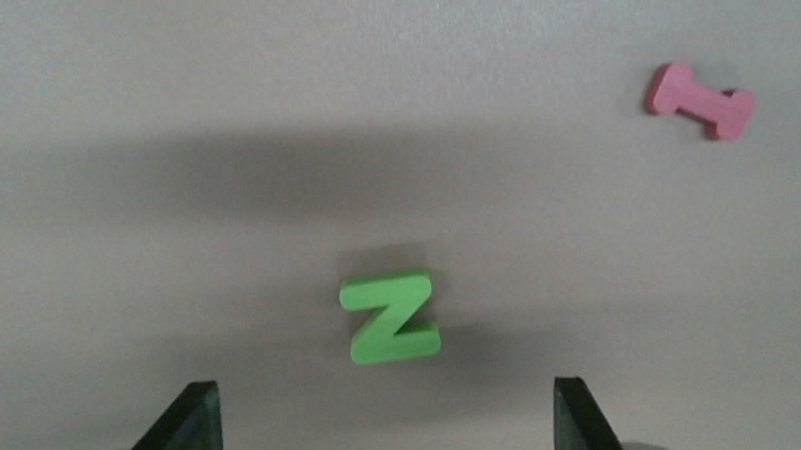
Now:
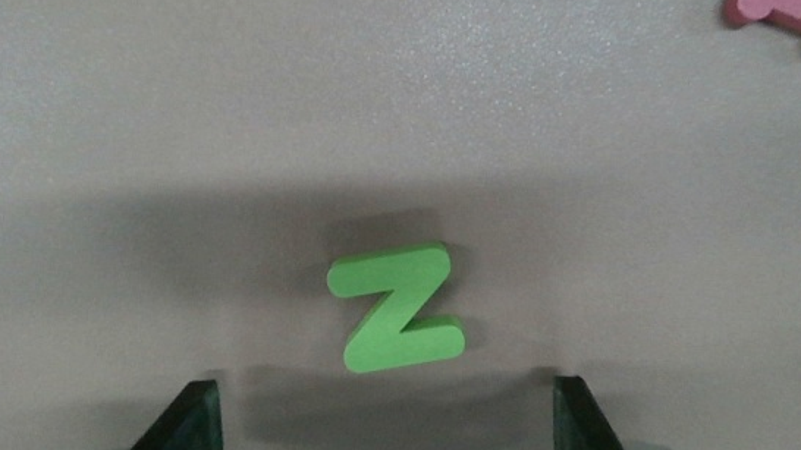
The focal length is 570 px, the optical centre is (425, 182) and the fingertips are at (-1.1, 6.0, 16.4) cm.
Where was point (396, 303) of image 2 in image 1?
[391, 314]
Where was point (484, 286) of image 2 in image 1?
[457, 304]
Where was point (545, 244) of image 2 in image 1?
[503, 271]
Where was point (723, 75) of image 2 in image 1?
[643, 148]
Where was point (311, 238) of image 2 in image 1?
[325, 261]
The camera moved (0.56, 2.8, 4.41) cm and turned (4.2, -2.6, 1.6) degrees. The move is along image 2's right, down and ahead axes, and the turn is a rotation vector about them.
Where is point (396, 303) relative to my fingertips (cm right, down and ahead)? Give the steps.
Same point in image 1: (391, 314)
Lens distortion: small
Corrected for the turn = (391, 314) rotated by (-4.2, 2.6, -1.6) degrees = (421, 359)
Disparity in y = 359 - 303 = 56 px
Pixels from centre = 359 - 182 = 177 px
Depth = (focal length * move down - pixels from centre * move ahead) / disparity = (570 * 2.8 - 177 * 4.41) / 56 = (1596 - 780.57) / 56 = 815.43 / 56 = 14.6 cm
Right of the camera = (x - centre x) * depth / focal length = (396 - 425) * 14.6 / 570 = -0.7 cm
Down from the camera = (y - centre y) * depth / focal length = (303 - 182) * 14.6 / 570 = 3.1 cm
Offset = (right, down, depth) - fingertips = (-0.7, 3.1, 14.6) - (-1.1, 6.0, 16.4) = (0.4, -2.9, -1.8) cm
Would the fingertips close on that exact spot? no
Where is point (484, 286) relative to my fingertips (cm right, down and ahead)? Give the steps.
Same point in image 1: (457, 304)
Lens distortion: small
Corrected for the turn = (457, 304) rotated by (-4.2, 2.6, -1.6) degrees = (488, 348)
Disparity in y = 348 - 286 = 62 px
Pixels from centre = 348 - 182 = 166 px
Depth = (focal length * move down - pixels from centre * move ahead) / disparity = (570 * 2.8 - 166 * 4.41) / 62 = (1596 - 732.06) / 62 = 863.94 / 62 = 13.9 cm
Right of the camera = (x - centre x) * depth / focal length = (484 - 425) * 13.9 / 570 = 1.4 cm
Down from the camera = (y - centre y) * depth / focal length = (286 - 182) * 13.9 / 570 = 2.5 cm
Offset = (right, down, depth) - fingertips = (1.4, 2.5, 13.9) - (-1.1, 6.0, 16.4) = (2.5, -3.5, -2.5) cm
Would the fingertips close on that exact spot? no
